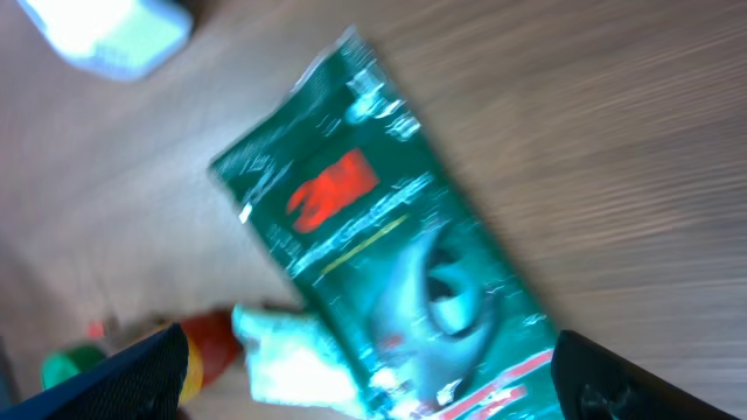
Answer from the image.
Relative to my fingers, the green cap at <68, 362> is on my left.
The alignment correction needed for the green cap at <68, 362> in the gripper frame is 24.8 centimetres left and 17.0 centimetres down.
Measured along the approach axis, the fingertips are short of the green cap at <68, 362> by 15.3 centimetres.
